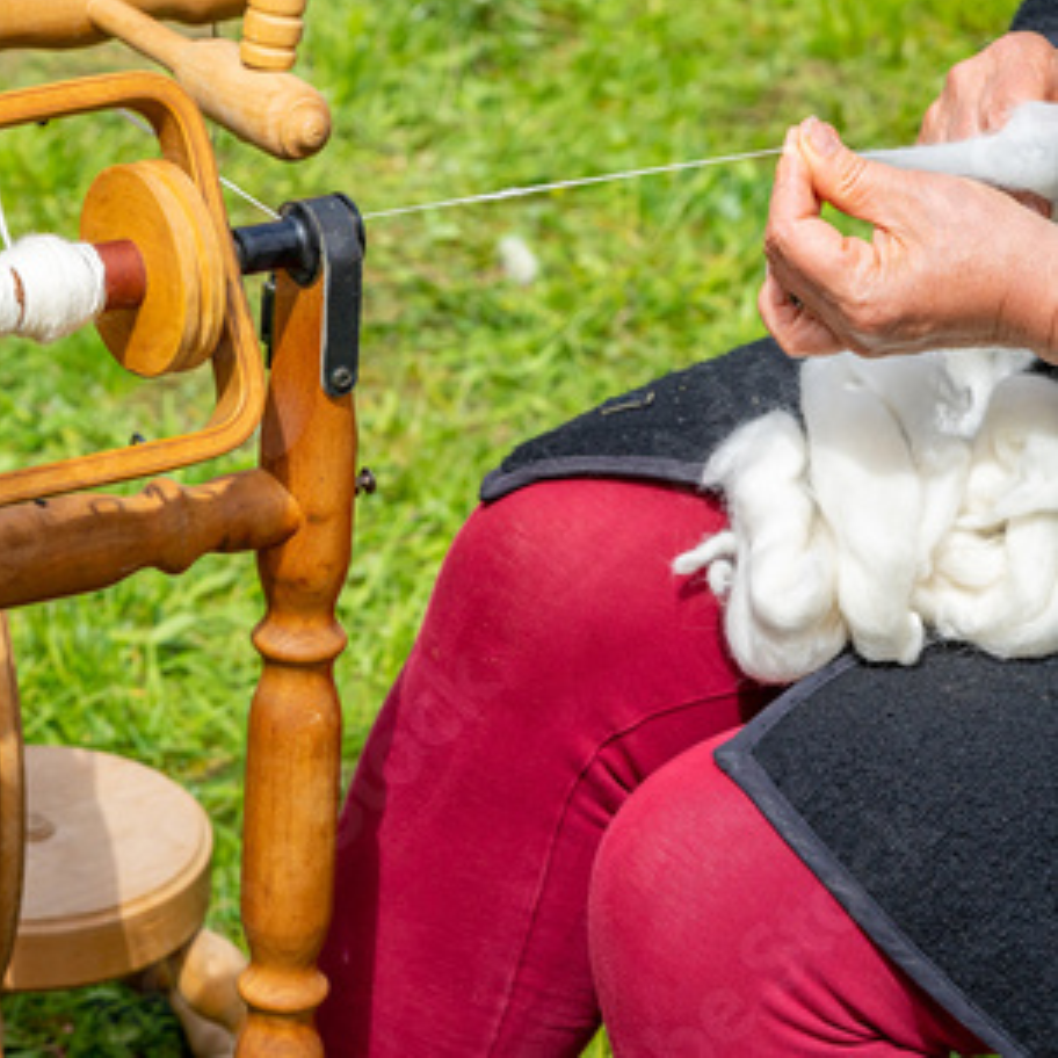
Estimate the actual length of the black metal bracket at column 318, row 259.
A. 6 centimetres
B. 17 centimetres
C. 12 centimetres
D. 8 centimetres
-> A
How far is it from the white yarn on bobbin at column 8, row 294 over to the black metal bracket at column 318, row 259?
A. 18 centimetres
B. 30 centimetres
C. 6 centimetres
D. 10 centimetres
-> D
